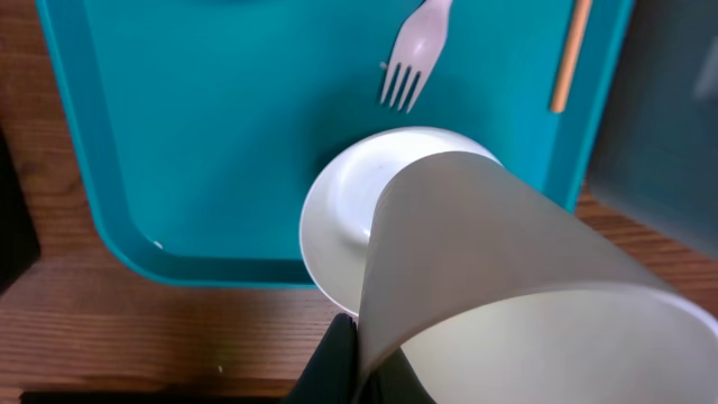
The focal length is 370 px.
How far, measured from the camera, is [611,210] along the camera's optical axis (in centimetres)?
24.6

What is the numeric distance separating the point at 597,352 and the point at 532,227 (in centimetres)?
5.2

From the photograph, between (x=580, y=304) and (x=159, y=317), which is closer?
(x=580, y=304)

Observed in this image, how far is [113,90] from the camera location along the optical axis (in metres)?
0.209

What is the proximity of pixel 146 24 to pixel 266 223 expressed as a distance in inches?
5.19

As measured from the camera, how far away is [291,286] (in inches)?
9.59

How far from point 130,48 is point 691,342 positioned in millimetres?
262

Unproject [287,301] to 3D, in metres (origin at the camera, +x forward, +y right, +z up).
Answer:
(0.270, -0.054, -0.073)

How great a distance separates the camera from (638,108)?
0.197 metres

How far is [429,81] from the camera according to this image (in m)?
0.209

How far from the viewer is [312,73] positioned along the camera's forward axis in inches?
8.15

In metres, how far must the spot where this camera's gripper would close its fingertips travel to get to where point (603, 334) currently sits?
0.071

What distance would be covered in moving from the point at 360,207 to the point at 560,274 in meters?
0.161

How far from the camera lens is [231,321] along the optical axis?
0.277 m

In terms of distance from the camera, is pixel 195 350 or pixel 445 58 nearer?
pixel 445 58

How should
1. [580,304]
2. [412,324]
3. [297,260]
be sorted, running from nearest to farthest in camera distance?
[412,324] → [580,304] → [297,260]

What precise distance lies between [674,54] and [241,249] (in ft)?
0.879

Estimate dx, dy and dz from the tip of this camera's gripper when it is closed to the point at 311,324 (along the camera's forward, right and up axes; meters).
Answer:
(0.183, -0.037, -0.059)

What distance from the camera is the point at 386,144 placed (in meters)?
0.193

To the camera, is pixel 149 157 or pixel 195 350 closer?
pixel 149 157

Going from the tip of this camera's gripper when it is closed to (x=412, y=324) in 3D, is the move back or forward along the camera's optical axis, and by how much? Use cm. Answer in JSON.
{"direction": "back", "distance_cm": 2.7}

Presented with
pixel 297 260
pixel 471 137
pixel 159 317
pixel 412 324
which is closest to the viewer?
pixel 412 324

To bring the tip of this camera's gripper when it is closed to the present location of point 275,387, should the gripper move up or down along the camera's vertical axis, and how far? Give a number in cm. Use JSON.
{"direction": "down", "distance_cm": 12.0}

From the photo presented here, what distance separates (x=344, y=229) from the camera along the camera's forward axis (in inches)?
8.87

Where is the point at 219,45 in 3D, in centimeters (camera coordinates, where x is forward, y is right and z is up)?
(20.0, -7.8, 8.7)

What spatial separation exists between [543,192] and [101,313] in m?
0.329

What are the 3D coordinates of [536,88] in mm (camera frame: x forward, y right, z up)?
(211, 103, 67)
